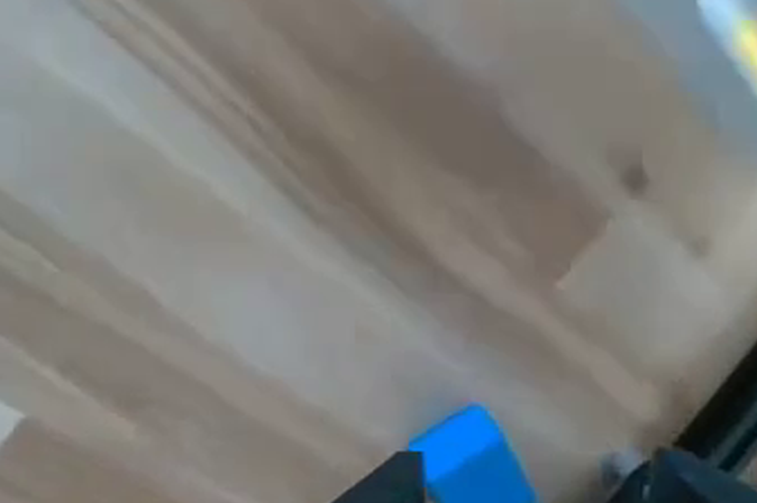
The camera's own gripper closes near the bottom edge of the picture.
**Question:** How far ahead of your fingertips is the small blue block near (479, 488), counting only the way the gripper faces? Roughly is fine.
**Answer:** ~0.12 m

